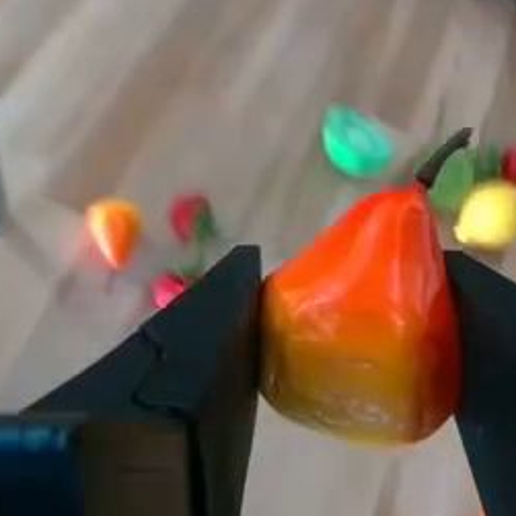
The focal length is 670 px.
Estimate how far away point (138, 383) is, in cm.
6.4
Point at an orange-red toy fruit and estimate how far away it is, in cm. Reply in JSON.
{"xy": [362, 315], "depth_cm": 8.5}
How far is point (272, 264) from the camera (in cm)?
42.6
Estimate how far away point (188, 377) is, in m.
0.065
